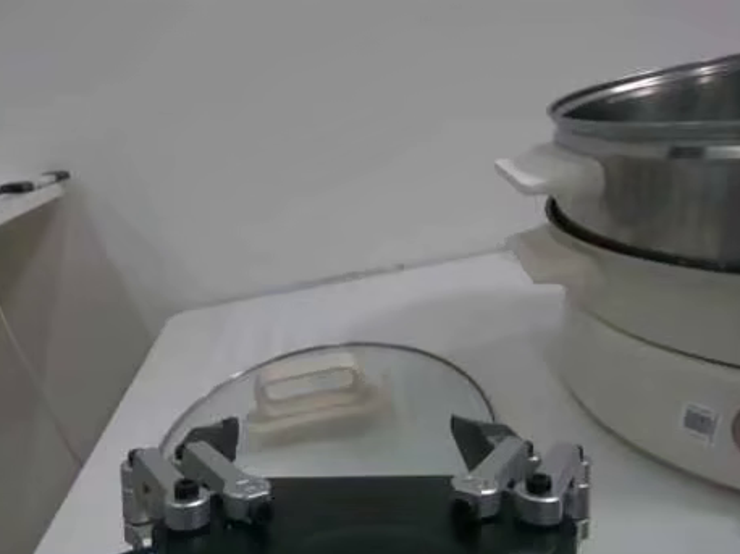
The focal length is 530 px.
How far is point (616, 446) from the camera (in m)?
0.370
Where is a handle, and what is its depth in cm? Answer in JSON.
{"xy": [548, 172], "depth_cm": 31.7}
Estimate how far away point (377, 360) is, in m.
0.529
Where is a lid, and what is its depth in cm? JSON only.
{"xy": [343, 409], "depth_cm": 42.0}
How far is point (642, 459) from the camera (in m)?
0.354
